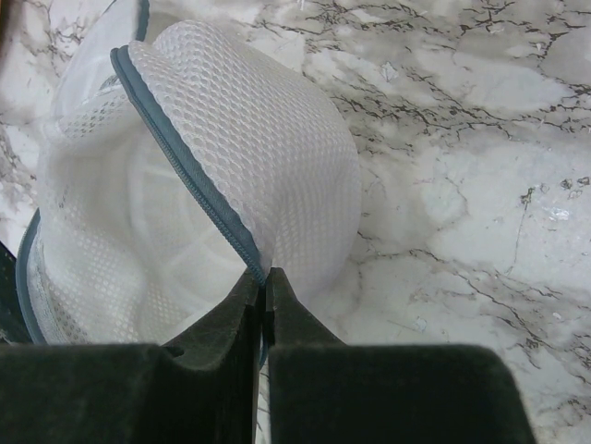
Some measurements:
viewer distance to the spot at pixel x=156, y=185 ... 20.7 centimeters
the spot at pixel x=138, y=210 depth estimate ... 20.5 centimeters
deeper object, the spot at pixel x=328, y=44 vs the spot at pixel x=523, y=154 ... The spot at pixel x=328, y=44
